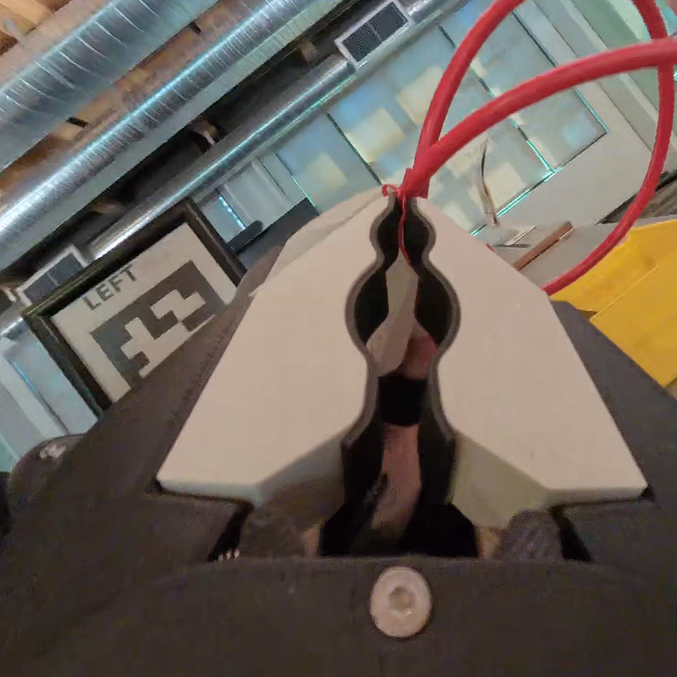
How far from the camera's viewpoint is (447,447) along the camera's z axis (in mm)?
73

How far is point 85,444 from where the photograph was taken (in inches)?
3.02

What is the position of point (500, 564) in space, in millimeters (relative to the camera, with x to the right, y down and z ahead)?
(18, 23, 56)

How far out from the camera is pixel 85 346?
688 millimetres

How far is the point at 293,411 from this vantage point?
77 mm

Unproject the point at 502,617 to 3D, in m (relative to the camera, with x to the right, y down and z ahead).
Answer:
(0.016, 0.026, 0.052)

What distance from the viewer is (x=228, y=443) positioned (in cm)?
7.4

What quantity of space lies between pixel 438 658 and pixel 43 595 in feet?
0.136

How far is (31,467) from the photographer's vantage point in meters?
0.198

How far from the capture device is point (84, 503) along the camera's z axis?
0.070 meters

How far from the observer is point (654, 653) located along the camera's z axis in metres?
0.049

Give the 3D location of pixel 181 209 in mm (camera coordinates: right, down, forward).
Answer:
(-197, -175, 669)

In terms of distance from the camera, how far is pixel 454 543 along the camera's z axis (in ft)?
0.958
